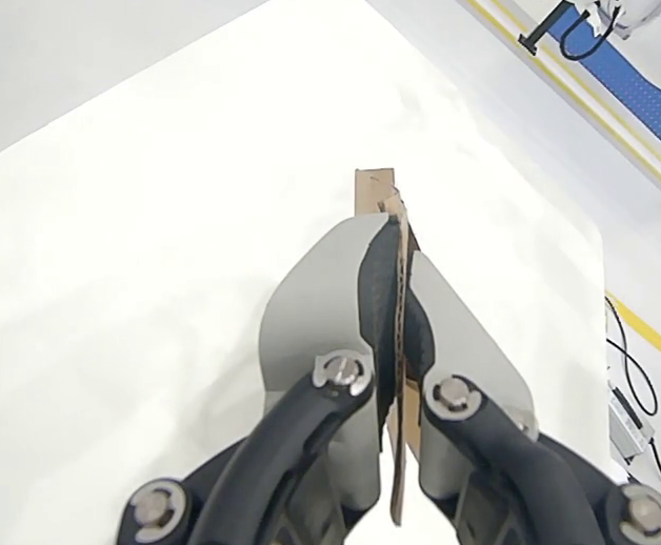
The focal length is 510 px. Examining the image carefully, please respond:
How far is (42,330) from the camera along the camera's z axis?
30.1cm

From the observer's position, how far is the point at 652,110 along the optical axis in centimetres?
295.3

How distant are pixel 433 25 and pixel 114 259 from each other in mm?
2442

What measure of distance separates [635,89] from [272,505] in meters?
3.65

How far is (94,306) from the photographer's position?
0.32m

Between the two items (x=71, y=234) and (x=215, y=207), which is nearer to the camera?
(x=71, y=234)

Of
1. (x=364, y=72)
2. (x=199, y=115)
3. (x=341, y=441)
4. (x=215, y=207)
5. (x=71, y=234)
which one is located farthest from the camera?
(x=364, y=72)

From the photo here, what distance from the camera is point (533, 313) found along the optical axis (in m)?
0.57

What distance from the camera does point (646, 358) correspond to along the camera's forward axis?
1.82 m

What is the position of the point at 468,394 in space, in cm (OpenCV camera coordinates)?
(2.4, 2.1, 8.6)

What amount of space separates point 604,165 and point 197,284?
281.9 cm

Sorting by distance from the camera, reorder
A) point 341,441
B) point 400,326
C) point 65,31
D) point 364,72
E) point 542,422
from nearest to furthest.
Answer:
point 341,441, point 400,326, point 542,422, point 364,72, point 65,31

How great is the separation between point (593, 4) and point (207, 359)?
1.681 ft

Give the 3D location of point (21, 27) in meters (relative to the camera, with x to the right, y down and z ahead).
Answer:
(-0.698, -0.553, 1.188)

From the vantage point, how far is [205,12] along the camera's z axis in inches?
61.09

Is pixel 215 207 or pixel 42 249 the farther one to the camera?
pixel 215 207

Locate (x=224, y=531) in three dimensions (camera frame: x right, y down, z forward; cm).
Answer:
(-1.3, 3.3, 6.7)

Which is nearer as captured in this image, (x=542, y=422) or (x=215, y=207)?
(x=215, y=207)

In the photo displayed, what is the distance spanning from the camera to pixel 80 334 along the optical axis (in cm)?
31.1

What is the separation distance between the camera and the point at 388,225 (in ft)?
0.42

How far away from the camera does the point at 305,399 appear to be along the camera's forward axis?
8.3 centimetres

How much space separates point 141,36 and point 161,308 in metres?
1.27

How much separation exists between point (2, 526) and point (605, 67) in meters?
3.56
